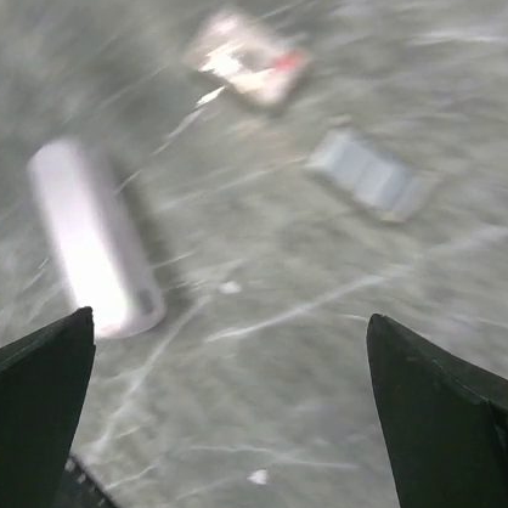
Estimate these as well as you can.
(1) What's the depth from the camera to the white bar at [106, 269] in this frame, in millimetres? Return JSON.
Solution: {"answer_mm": 233}
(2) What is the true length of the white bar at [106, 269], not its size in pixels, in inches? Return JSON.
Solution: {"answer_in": 4.3}
